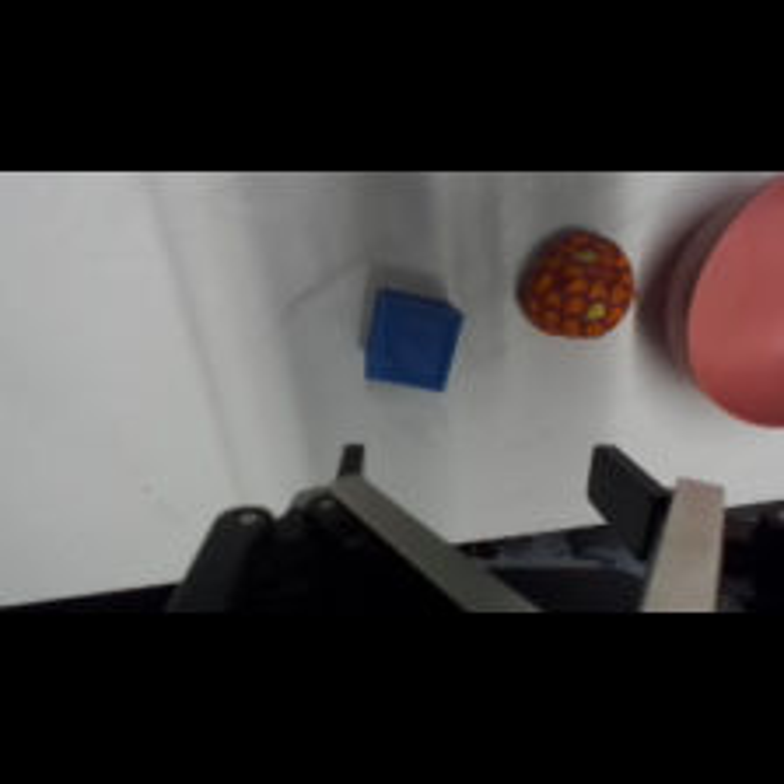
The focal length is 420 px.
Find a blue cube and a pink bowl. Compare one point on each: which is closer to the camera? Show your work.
Blue cube: at (411, 337), depth ≈ 28.0 cm
Pink bowl: at (726, 306), depth ≈ 32.7 cm
Comparison: 28.0 < 32.7
Closer: blue cube
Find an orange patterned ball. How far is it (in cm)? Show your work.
Location: (582, 285)
Edges: (557, 333), (604, 239)
Span in pixels = sqrt((604 - 557)^2 + (333 - 239)^2) = 105 px
Actual span ≈ 6.8 cm
Depth = focal length * actual span / span in pixels = 420 * 6.8 / 105 = 27.2 cm
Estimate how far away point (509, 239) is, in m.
0.310
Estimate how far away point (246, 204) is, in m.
0.296
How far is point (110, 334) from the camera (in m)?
0.323
